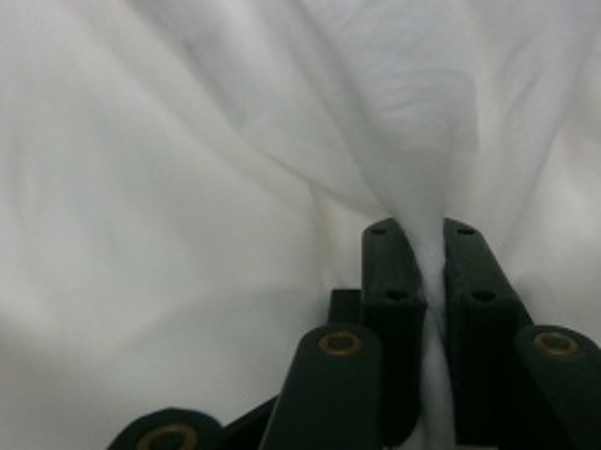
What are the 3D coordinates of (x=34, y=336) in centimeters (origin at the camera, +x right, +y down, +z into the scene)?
(-7.0, 3.0, 14.7)

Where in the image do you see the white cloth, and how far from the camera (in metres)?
(99,190), 0.177 metres

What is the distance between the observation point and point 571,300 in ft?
0.49

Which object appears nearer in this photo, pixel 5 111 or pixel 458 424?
pixel 458 424

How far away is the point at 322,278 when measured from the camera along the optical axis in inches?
6.31

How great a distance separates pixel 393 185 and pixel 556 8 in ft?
0.33

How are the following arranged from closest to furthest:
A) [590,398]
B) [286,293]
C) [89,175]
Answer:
[590,398] → [286,293] → [89,175]

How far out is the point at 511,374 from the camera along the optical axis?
7.3cm

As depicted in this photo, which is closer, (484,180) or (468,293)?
(468,293)

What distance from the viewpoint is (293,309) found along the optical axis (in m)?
0.15

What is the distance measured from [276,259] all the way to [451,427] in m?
0.09

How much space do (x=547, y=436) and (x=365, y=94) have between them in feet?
0.47

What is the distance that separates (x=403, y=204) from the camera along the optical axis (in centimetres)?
16.0

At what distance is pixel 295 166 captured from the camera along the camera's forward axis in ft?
0.56

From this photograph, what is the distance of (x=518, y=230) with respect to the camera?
0.528ft

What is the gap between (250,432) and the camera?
0.07 m

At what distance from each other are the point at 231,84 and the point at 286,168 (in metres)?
0.04

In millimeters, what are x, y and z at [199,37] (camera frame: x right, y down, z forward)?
(-36, -68, 197)
